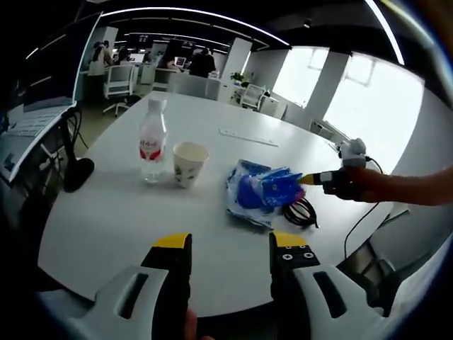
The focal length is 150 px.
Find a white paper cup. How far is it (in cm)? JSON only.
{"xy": [191, 152], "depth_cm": 31.1}
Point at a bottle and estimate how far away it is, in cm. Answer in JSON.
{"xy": [153, 130], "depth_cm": 22.3}
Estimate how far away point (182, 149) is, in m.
0.300
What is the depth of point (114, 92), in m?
1.622
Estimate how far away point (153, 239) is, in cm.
19.9
